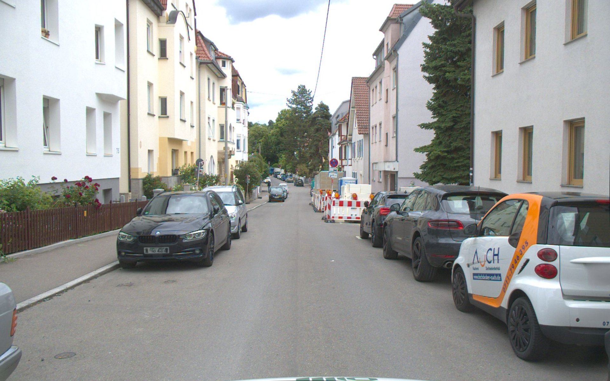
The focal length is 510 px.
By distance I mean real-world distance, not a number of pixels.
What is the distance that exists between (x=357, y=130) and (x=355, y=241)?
37455mm

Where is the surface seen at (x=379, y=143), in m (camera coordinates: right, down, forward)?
(5.10, -3.05, 37.73)

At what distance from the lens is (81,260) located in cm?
1048

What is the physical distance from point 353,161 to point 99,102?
3919 cm

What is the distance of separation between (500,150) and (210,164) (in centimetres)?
3193

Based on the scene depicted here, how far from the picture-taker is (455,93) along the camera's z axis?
23.1 meters

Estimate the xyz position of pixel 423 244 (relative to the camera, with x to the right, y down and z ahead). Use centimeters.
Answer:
(194, 94, 876)

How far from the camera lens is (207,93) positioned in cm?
4191

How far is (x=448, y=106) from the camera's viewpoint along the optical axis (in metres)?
23.1

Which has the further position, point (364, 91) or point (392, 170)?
point (364, 91)

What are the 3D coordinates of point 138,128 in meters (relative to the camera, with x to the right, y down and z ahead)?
(-8.64, -2.85, 25.75)

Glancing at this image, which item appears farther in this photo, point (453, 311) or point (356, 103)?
point (356, 103)

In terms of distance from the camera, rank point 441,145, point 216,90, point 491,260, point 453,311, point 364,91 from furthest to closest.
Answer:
point 364,91, point 216,90, point 441,145, point 453,311, point 491,260

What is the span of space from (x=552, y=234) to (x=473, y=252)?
1784 mm

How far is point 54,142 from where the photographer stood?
1591 centimetres

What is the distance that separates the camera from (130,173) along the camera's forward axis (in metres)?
25.8

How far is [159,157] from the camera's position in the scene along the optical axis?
96.7ft

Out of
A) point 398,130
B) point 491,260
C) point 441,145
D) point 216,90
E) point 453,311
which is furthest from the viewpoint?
point 216,90

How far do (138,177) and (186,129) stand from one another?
23.9 feet

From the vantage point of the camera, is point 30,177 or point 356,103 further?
point 356,103

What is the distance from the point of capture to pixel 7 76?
38.2 ft

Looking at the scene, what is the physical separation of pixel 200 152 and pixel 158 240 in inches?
1291

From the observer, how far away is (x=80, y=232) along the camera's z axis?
43.2 feet
